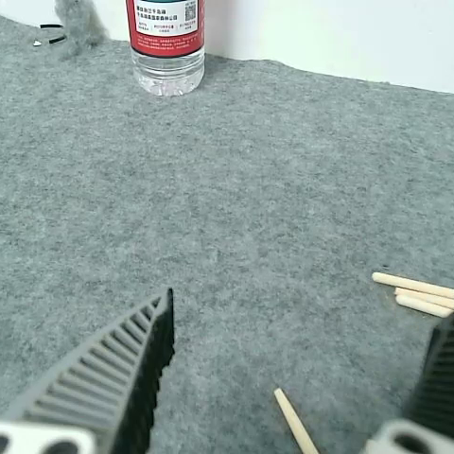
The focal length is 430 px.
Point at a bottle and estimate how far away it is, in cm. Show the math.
Pixel: (165, 27)
Edge pixels: (131, 48), (202, 48)
Apparent size = 202 - 131 = 71 px
Real size: about 5.7 cm
Distance = focal length * real size / apparent size = 430 * 5.7 / 71 = 34.5 cm
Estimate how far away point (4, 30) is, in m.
0.445
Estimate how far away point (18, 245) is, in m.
0.251
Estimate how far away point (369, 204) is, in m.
0.278
